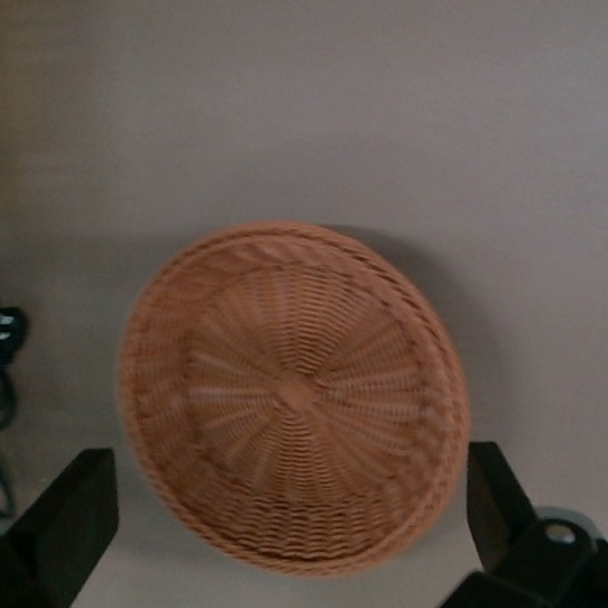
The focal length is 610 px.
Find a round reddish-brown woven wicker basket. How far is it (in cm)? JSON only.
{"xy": [293, 393], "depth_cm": 51.6}
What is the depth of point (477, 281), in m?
0.485
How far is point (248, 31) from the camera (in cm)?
49.8
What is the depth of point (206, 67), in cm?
51.0
